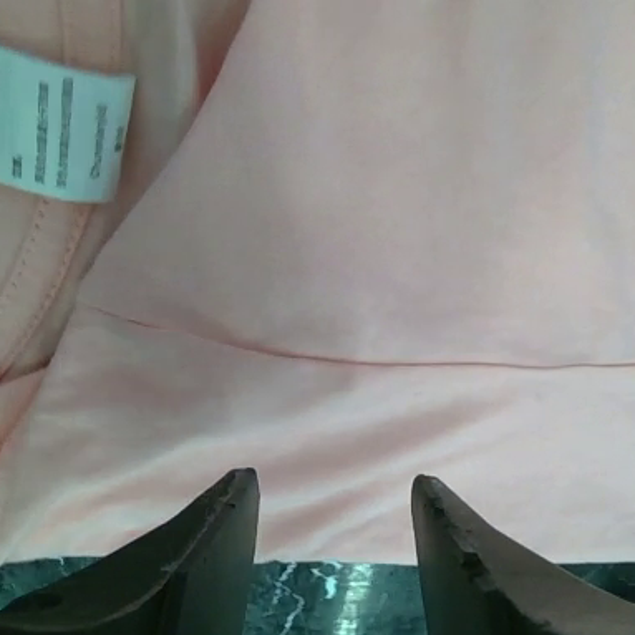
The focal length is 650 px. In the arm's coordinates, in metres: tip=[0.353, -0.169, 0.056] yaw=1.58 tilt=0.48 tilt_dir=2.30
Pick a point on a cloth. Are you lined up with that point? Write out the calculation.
Cloth: pixel (529, 252)
Going straight down, the gripper lands at: (279, 394)
Error right in the picture ≈ 0.074 m
Error up in the picture ≈ 0.034 m
Picture right, in the arm's axes = (cos(yaw), sin(yaw)) = (cos(1.58), sin(1.58)) = (-0.009, 1.000)
Picture up, in the arm's axes = (-sin(yaw), cos(yaw)) = (-1.000, -0.009)
Move = error right · picture right + error up · picture up = 0.074 · (-0.009, 1.000) + 0.034 · (-1.000, -0.009) = (-0.035, 0.074) m
Goal = tip + move = (0.353, -0.169) + (-0.035, 0.074) = (0.318, -0.095) m
Length of the move = √((-0.035)² + 0.074²) = 0.082 m
Lined up (within 0.02 m)? 0.082 ≥ 0.02, so no
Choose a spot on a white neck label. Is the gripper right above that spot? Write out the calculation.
White neck label: pixel (35, 125)
Going straight down, the gripper lands at: (279, 394)
Error right in the picture ≈ -0.048 m
Error up in the picture ≈ 0.074 m
Picture right, in the arm's axes = (cos(yaw), sin(yaw)) = (cos(1.58), sin(1.58)) = (-0.009, 1.000)
Picture up, in the arm's axes = (-sin(yaw), cos(yaw)) = (-1.000, -0.009)
Move = error right · picture right + error up · picture up = -0.048 · (-0.009, 1.000) + 0.074 · (-1.000, -0.009) = (-0.074, -0.049) m
Goal = tip + move = (0.353, -0.169) + (-0.074, -0.049) = (0.279, -0.218) m
Length of the move = √((-0.074)² + (-0.049)²) = 0.089 m
Lined up (within 0.02 m)? 0.089 ≥ 0.02, so no
